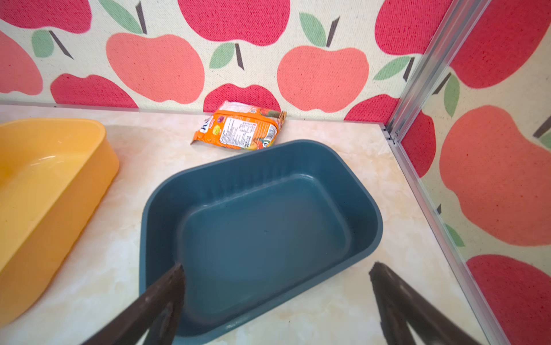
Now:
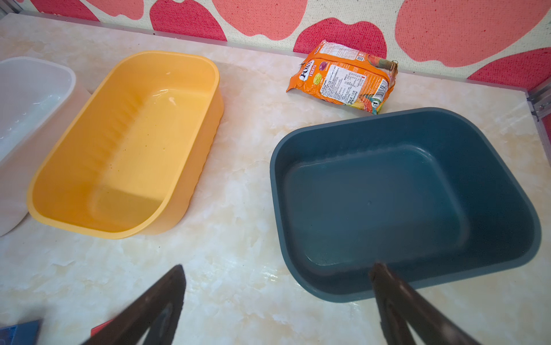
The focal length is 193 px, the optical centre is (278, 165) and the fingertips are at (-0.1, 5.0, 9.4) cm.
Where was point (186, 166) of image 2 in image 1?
[38, 230]
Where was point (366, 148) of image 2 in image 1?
[262, 182]
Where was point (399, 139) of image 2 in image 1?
[288, 170]
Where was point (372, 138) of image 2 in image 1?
[262, 172]
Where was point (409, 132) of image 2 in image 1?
[293, 162]
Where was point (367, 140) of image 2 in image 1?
[258, 174]
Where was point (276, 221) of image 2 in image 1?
[142, 272]
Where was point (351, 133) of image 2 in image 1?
[238, 169]
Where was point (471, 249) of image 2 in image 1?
[353, 249]
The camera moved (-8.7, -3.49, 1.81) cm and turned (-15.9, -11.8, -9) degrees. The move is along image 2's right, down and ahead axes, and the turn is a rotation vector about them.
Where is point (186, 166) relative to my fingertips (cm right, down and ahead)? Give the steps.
Same point in image 1: (38, 230)
Lens distortion: small
With the camera's turn undone = (38, 230) rotated by (15.9, 11.8, 9) degrees = (122, 140)
Parallax in x = 122 - 186 = -64 px
Pixels from centre = 122 - 278 = -156 px
Depth = (focal length · move right - pixels from centre · move ahead) / parallax = (193 · (-8.7) - (-156) · 1.81) / (-64) = (-1679.1 - (-282.36)) / (-64) = -1396.74 / (-64) = 21.8 cm
Right of the camera = (x - centre x) · depth / focal length = (186 - 278) · 21.8 / 193 = -10.4 cm
Down from the camera = (y - centre y) · depth / focal length = (166 - 165) · 21.8 / 193 = 0.1 cm
Offset = (right, down, depth) - fingertips = (-10.4, 0.1, 21.8) - (-0.1, 5.0, 9.4) = (-10.3, -4.9, 12.4) cm
Between the fingers? no
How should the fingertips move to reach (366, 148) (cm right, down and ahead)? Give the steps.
Same point in image 1: (262, 182)
Lens distortion: small
With the camera's turn undone = (262, 182) rotated by (15.9, 11.8, 9) degrees = (304, 128)
Parallax in x = 304 - 366 = -62 px
Pixels from centre = 304 - 278 = 26 px
Depth = (focal length · move right - pixels from centre · move ahead) / parallax = (193 · (-8.7) - 26 · 1.81) / (-62) = (-1679.1 - 47.06) / (-62) = -1726.16 / (-62) = 27.8 cm
Right of the camera ≈ 12.8 cm
Down from the camera ≈ -2.2 cm
Offset = (right, down, depth) - fingertips = (12.8, -2.2, 27.8) - (-0.1, 5.0, 9.4) = (12.9, -7.2, 18.4) cm
Between the fingers? no
